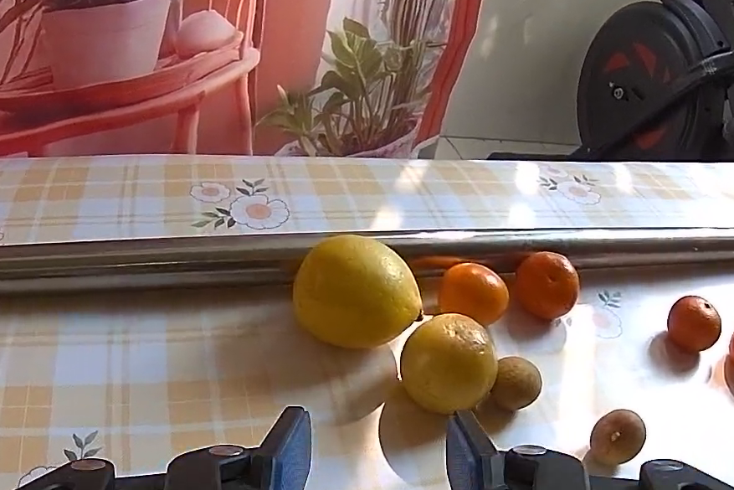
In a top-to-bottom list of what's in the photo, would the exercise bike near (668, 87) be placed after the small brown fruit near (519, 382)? no
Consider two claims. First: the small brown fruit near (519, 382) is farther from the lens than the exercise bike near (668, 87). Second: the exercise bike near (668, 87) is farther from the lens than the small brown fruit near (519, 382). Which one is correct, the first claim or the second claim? the second claim
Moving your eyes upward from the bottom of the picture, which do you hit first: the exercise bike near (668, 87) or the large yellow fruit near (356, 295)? the large yellow fruit
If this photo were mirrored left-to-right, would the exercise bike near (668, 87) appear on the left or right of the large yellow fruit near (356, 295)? left
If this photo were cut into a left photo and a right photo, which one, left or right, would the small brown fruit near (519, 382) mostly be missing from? left
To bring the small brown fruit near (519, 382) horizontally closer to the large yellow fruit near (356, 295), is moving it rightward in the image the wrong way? yes
